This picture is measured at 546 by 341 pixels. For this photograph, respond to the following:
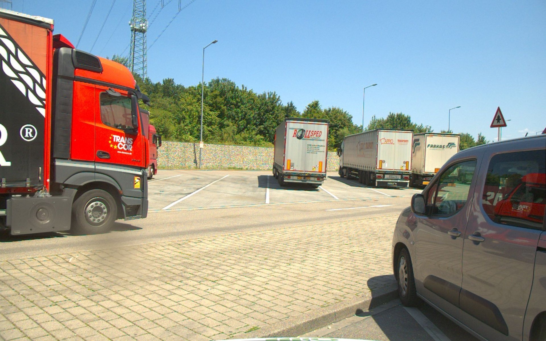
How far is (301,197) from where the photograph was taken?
22.2 metres

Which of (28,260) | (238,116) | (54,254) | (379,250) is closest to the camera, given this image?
(28,260)

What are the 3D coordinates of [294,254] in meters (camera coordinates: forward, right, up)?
(7.38, 0.27, -1.32)

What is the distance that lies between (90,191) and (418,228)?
293 inches

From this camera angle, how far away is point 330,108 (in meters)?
73.8

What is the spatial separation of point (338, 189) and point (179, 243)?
21.9 meters

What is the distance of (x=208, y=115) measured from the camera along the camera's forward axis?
53.5 meters

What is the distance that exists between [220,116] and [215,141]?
16.0 feet

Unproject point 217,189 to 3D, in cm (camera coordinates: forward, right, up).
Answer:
(2390, -315, -111)

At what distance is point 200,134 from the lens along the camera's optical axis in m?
51.7

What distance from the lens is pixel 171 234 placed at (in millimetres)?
9721

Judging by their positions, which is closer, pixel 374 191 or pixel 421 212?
pixel 421 212

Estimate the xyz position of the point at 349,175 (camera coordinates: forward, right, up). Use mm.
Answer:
(42750, 6735, -684)

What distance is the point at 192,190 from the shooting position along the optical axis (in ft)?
76.4

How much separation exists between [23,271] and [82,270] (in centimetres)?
70

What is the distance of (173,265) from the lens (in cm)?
634

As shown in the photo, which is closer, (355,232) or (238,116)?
(355,232)

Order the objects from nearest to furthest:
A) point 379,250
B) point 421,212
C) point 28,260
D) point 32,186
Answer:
1. point 421,212
2. point 28,260
3. point 379,250
4. point 32,186

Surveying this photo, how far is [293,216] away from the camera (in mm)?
13918

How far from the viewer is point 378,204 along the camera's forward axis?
63.2 ft

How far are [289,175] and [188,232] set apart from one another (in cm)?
1894

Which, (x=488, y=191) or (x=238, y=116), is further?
(x=238, y=116)

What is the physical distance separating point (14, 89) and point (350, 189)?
23045 mm
